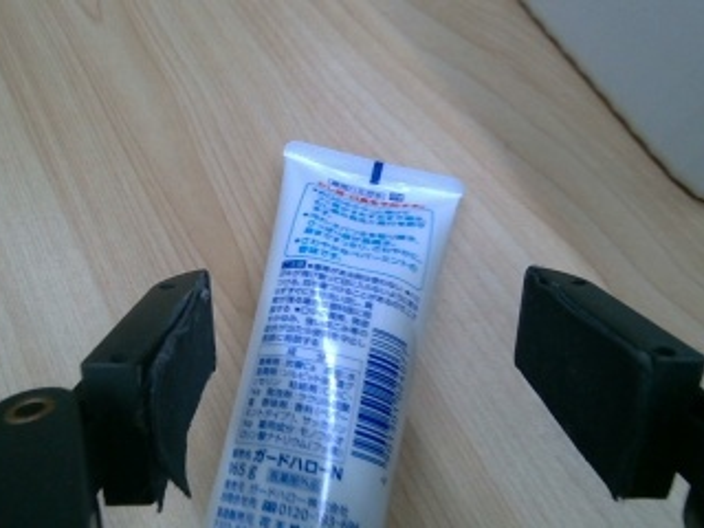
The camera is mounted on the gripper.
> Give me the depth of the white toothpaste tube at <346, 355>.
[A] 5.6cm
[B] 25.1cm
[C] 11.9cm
C
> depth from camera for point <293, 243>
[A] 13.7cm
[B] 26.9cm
A
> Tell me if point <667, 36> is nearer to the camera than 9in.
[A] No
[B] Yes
B
